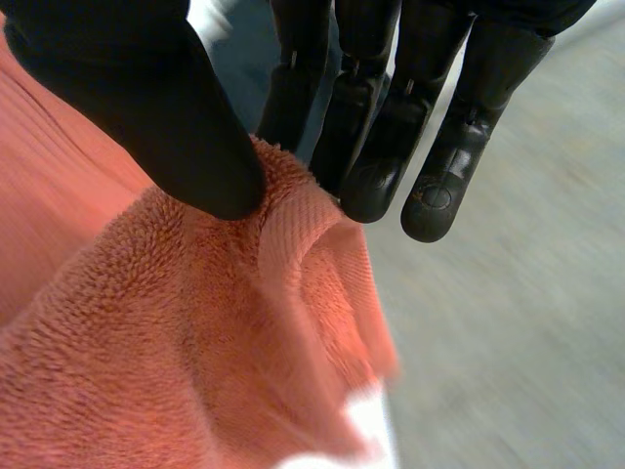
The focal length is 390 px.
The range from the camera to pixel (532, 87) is 73.2 cm.
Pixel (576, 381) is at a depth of 48.9 cm.
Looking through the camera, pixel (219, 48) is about 48.8 cm away.
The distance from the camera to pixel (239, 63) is 48.4 cm.
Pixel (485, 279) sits 60.8 cm from the camera.
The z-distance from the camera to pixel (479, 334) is 57.4 cm.
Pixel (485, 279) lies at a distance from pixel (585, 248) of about 14.3 cm.
